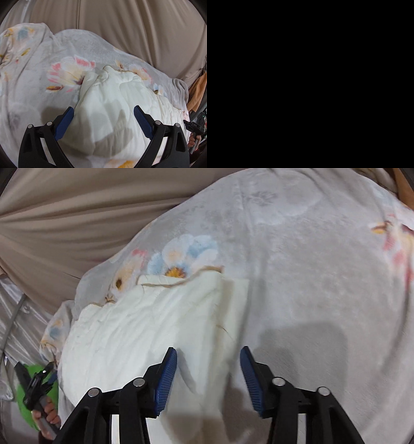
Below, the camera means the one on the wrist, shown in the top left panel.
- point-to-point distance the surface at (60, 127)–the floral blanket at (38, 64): 288 millimetres.
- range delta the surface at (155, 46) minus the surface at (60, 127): 329 millimetres.
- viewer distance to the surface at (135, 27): 338 millimetres.
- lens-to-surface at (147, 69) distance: 445 millimetres.
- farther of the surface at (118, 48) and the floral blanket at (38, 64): The surface at (118, 48).
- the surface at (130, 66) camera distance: 399 millimetres.
